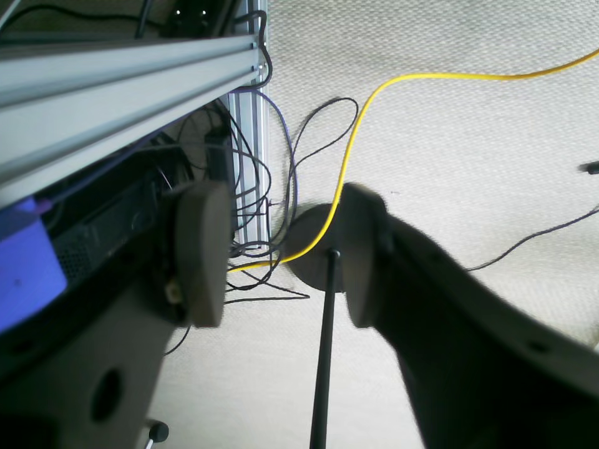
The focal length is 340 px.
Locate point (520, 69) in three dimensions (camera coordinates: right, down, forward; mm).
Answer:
(328, -231, 524)

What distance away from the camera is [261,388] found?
97.2 cm

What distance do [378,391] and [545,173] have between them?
0.63m

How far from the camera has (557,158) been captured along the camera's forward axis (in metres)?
0.58

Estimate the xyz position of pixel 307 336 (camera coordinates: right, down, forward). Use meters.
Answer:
(0.018, 0.276, 0.845)

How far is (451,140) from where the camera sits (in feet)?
1.93

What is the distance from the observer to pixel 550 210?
627 millimetres

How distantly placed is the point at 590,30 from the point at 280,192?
0.52m

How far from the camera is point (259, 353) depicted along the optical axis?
89.9 cm

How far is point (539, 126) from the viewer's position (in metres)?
0.56

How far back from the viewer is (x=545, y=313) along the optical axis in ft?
2.44

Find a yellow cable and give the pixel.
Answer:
[443,76]

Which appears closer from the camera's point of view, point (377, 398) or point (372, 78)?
point (372, 78)

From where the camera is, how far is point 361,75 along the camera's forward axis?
1.819ft

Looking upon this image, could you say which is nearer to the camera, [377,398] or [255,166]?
[255,166]

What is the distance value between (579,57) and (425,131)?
0.732 feet

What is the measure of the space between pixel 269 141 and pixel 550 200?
0.51m
